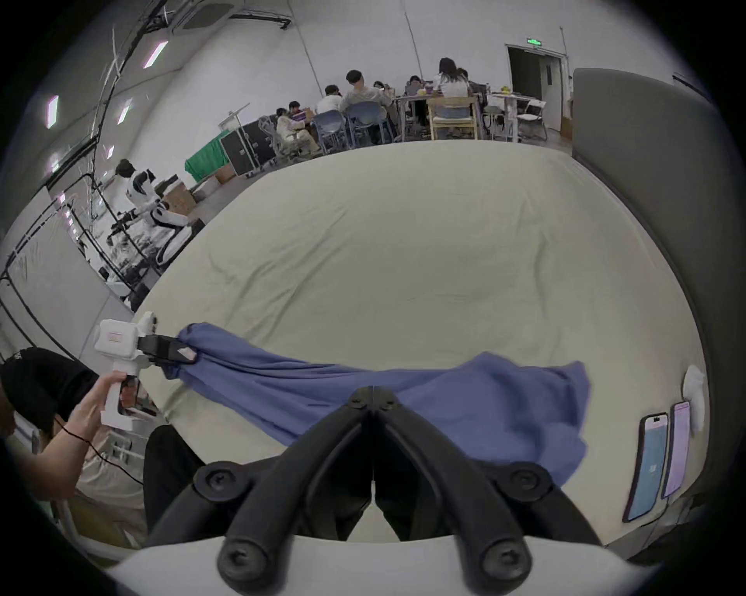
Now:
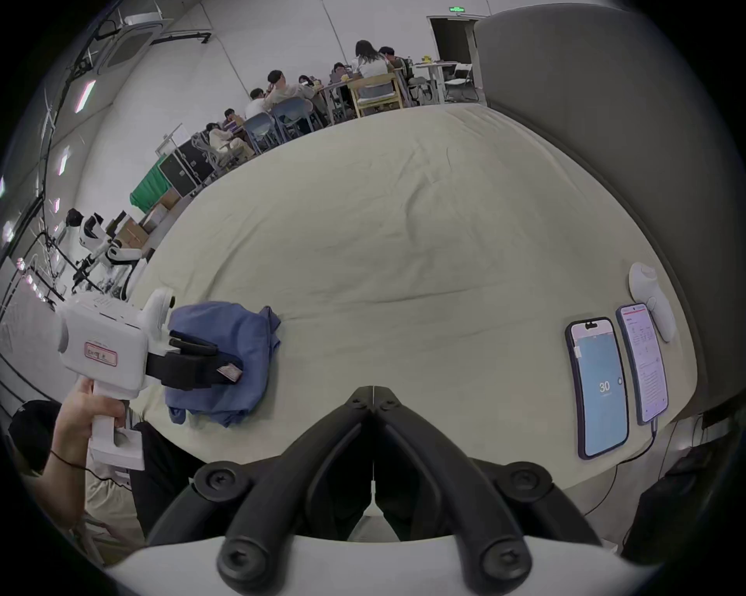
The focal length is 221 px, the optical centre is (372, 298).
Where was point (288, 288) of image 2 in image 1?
[407, 334]
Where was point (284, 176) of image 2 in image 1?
[375, 185]
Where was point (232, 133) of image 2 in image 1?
[301, 124]
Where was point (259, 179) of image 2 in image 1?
[341, 180]
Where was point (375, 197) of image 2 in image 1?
[497, 246]
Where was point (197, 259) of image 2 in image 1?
[264, 252]
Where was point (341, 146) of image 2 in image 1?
[438, 169]
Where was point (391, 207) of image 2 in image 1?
[516, 263]
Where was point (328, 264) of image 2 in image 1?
[456, 317]
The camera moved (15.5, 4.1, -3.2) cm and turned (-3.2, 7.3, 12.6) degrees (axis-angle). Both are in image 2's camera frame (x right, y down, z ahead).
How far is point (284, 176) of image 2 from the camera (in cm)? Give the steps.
Same point in image 1: (375, 185)
Lens distortion: too large to triangulate
Depth ≈ 67.2 cm
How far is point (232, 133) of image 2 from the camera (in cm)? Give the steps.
Same point in image 1: (301, 124)
Lens distortion: too large to triangulate
Depth ≈ 263.0 cm
